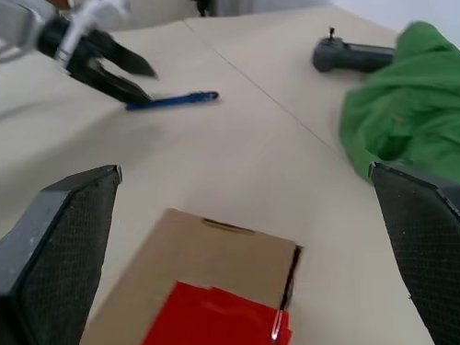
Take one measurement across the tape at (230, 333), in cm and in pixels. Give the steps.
True size: about 6.9 cm
Edges: (154, 321), (288, 343)
Size in the image = sqrt((288 - 154)^2 + (343 - 321)^2) = 136 px
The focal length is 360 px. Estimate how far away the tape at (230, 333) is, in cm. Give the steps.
Depth = focal length * true size / size in the image = 360 * 6.9 / 136 = 18.3 cm
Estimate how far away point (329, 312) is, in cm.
25.5
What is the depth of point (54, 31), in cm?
37.2
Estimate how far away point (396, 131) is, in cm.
36.9
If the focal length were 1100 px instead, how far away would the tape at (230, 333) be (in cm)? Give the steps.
Depth = focal length * true size / size in the image = 1100 * 6.9 / 136 = 55.8 cm
